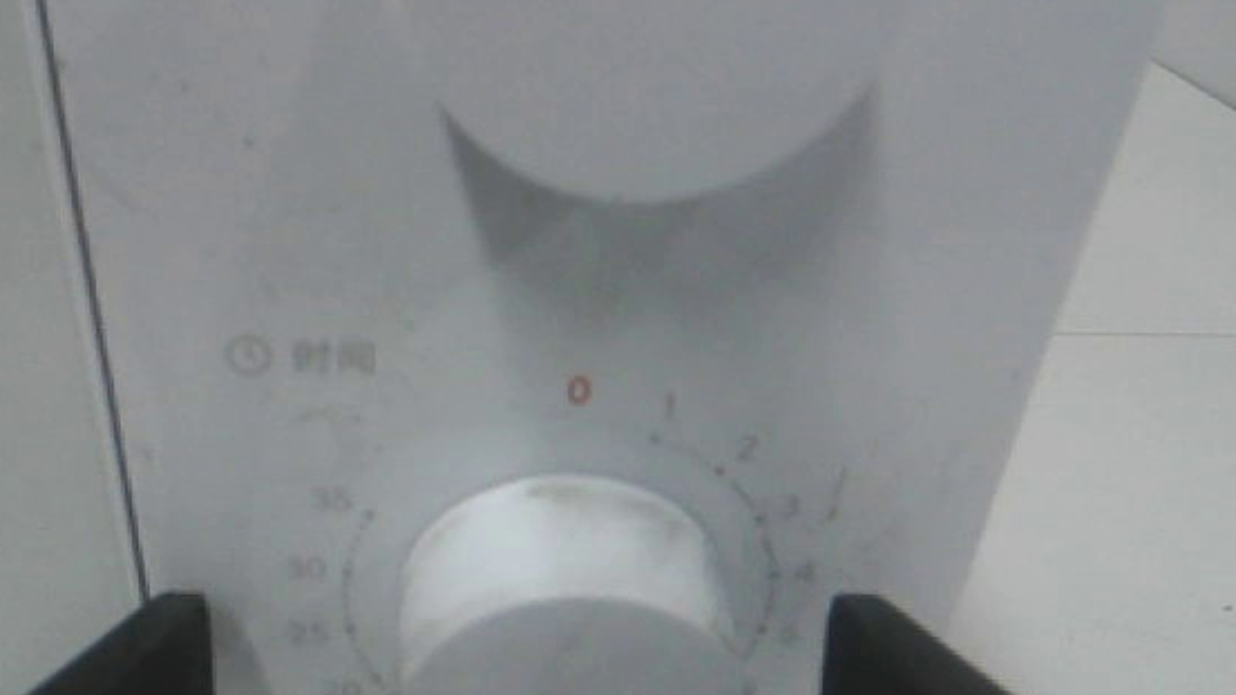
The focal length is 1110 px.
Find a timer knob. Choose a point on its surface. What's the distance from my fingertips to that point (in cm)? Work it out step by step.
Where the fingertips would meet: pixel (523, 670), depth ≈ 12.0 cm
Timer knob: pixel (564, 604), depth ≈ 10.5 cm
Ahead = object depth - fingertip depth = 10.5 - 12.0 = -1.5 cm
Right of the fingertips ≈ 0.4 cm
Down from the fingertips ≈ -1.0 cm
Total distance = √(ahead² + right² + down²) = √((-1.5)² + 0.4² + (-1.0)²) = 1.8 cm
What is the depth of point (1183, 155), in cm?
58.7
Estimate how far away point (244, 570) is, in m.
0.123
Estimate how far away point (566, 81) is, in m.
0.079
